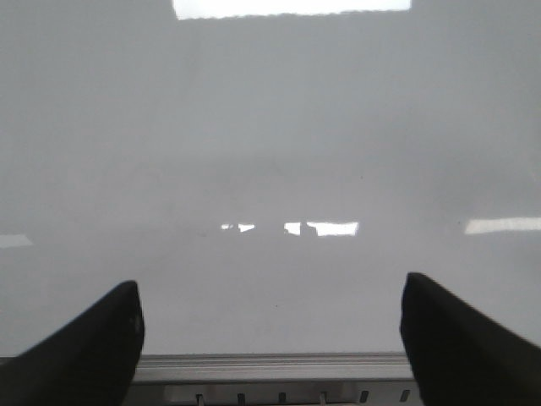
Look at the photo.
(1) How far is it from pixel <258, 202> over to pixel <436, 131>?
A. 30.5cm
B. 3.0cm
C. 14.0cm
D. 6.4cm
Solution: C
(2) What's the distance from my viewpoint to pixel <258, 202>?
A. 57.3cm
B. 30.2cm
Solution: B
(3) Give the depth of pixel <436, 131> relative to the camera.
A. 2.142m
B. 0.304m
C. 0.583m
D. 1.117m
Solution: B
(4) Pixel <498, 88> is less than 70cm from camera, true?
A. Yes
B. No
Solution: A
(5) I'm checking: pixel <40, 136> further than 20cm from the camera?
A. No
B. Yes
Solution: B
